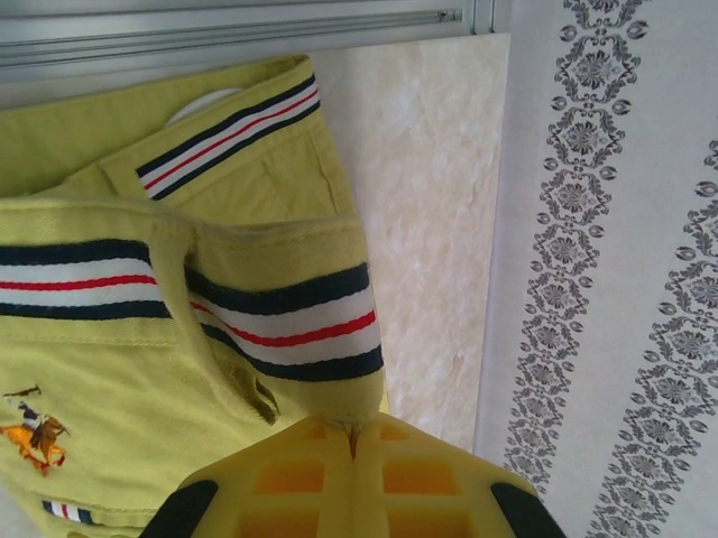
What distance is the spot at pixel (x=486, y=243) from the camera at? Answer in a sentence.
Answer: The spot at pixel (x=486, y=243) lies at roughly 49.8 centimetres from the camera.
Depth estimate for the spot at pixel (x=217, y=141), please. Answer in a sentence.
Answer: From the viewpoint of this photo, the spot at pixel (x=217, y=141) is 24.2 centimetres away.
Let me know the depth of the spot at pixel (x=408, y=318). Answer in a sentence.
Answer: Relative to the camera, the spot at pixel (x=408, y=318) sits at a depth of 44.2 centimetres.
Camera-wise, the spot at pixel (x=576, y=233) or the spot at pixel (x=551, y=417), which is closer? Answer in a sentence.
Answer: Looking at the spot at pixel (x=576, y=233) and the spot at pixel (x=551, y=417), what sits nearer the lens is the spot at pixel (x=576, y=233).
How far is the spot at pixel (x=503, y=308) from me, looking through this camera? Answer in a sentence.
Answer: Measured from the camera, the spot at pixel (x=503, y=308) is 56.3 centimetres away.
Quick check: how far is the spot at pixel (x=503, y=308) from the spot at pixel (x=551, y=417)? Answer in a sentence.
Answer: The spot at pixel (x=503, y=308) and the spot at pixel (x=551, y=417) sit about 16.2 centimetres from each other.
